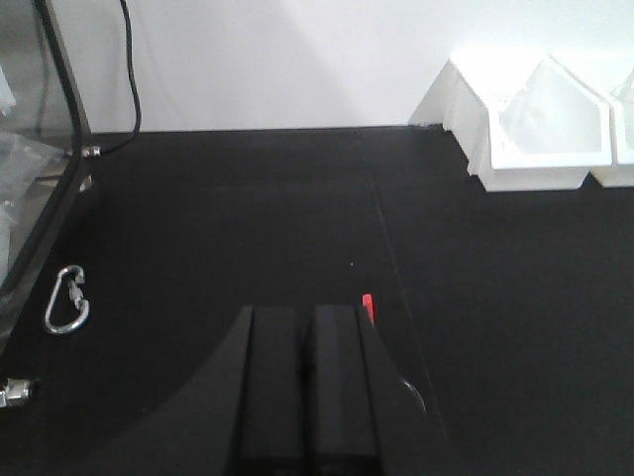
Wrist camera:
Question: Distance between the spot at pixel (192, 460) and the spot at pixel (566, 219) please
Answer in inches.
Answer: around 26.1 in

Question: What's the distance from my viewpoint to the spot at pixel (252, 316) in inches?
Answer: around 4.2 in

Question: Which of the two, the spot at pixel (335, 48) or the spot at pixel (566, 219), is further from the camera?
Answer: the spot at pixel (335, 48)

